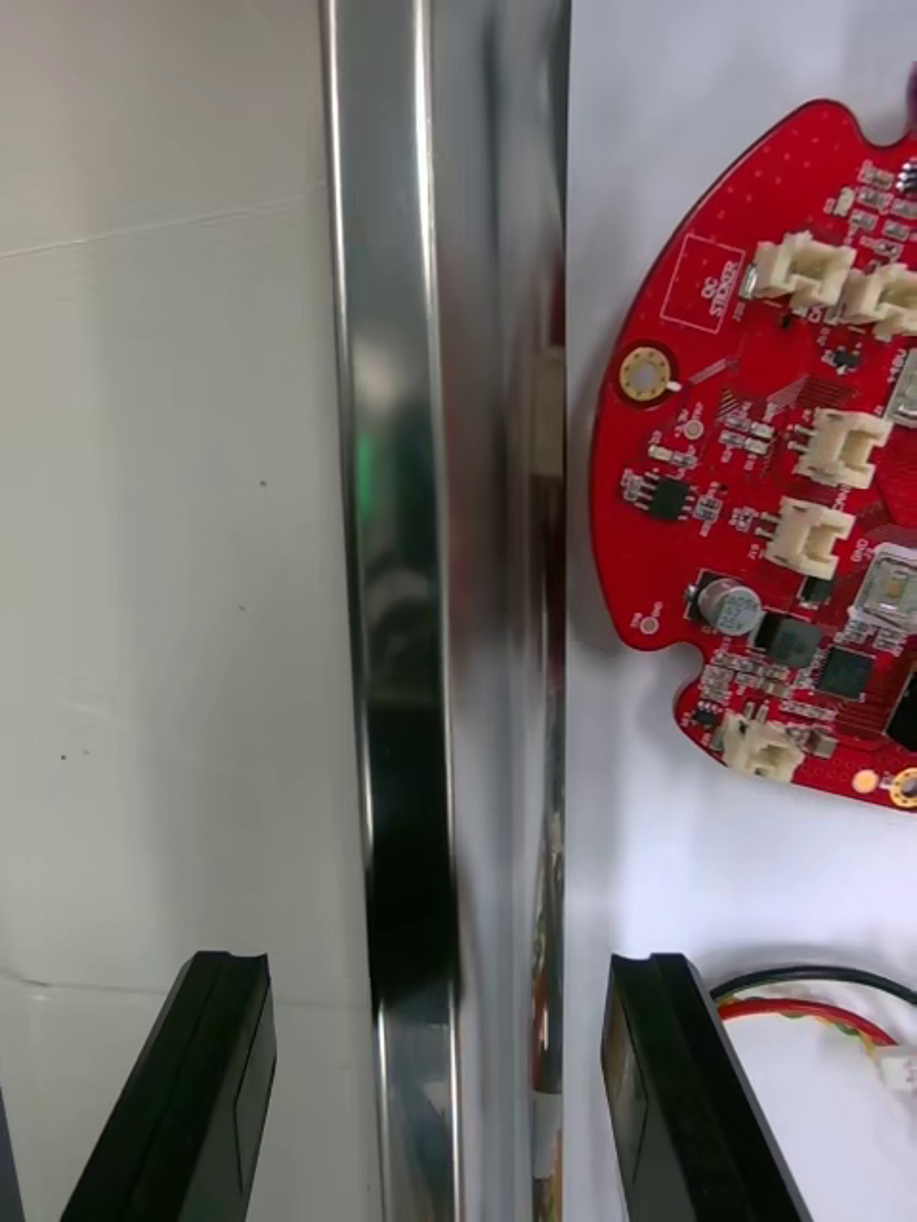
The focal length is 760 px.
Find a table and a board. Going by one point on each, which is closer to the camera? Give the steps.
Table: pixel (172, 478), depth ≈ 11.6 cm
Board: pixel (786, 497), depth ≈ 9.2 cm
Compare the depths: 9.2 < 11.6
Answer: board
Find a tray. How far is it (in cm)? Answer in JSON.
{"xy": [409, 478], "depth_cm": 7.9}
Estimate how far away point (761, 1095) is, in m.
0.124
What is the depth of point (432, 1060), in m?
0.095
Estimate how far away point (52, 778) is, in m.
0.131
